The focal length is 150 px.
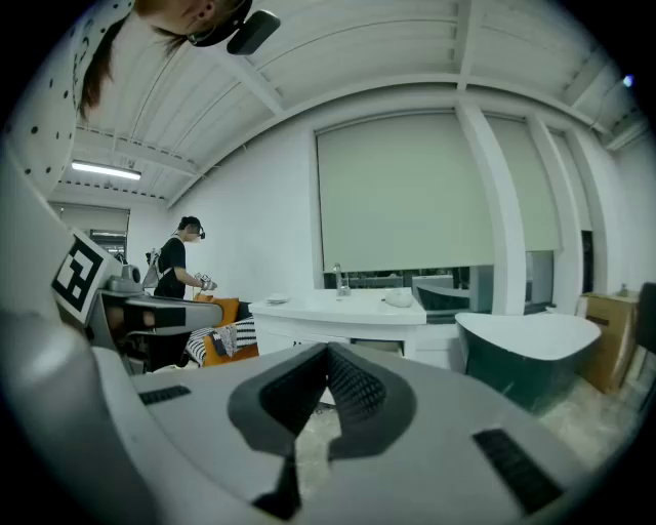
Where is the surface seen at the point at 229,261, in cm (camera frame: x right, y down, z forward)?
(-123.6, 0.0, 172.6)

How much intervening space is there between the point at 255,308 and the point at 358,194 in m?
1.246

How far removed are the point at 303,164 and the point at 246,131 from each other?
1.091 m

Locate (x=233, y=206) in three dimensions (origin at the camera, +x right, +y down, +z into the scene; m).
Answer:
(-1.207, -0.700, 1.713)

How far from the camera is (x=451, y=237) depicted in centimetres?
106.4

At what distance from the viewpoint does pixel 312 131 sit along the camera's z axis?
141.3 centimetres

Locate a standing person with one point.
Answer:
(179, 261)

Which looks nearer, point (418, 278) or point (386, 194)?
point (386, 194)

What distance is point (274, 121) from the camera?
1.357m

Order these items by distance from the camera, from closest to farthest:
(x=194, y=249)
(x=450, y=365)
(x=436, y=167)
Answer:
(x=450, y=365), (x=436, y=167), (x=194, y=249)

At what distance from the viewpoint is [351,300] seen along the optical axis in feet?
3.508

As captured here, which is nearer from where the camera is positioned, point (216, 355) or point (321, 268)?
point (216, 355)

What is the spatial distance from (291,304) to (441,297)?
1.715 metres

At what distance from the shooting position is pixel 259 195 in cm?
154.0

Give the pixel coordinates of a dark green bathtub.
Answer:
(533, 359)

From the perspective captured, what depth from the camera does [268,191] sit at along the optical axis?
1.498m

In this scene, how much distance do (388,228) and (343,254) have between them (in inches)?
18.14

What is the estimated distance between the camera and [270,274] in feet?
4.846

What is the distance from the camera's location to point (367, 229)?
131.8cm
